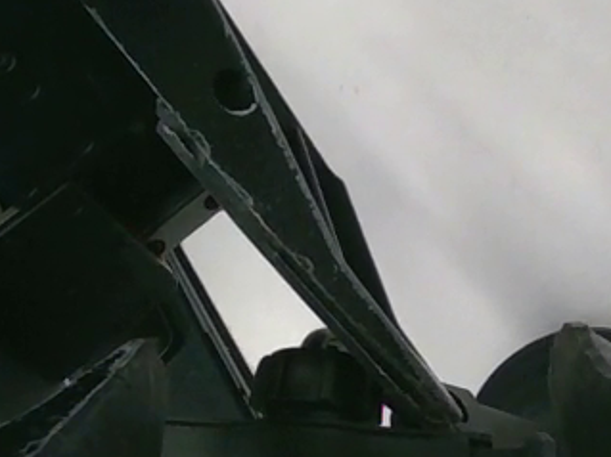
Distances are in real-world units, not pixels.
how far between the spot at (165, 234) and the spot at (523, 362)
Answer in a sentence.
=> The estimated distance from the spot at (523, 362) to the spot at (165, 234) is 20.5 centimeters.
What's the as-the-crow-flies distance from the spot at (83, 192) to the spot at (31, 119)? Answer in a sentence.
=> The distance of the spot at (83, 192) from the spot at (31, 119) is about 2.2 centimeters.
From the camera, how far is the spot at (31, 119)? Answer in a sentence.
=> In this image, the depth of the spot at (31, 119) is roughly 17.2 centimeters.
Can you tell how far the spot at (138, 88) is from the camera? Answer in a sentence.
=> The spot at (138, 88) has a depth from the camera of 17.9 centimeters.
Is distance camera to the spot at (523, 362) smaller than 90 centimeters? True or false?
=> true
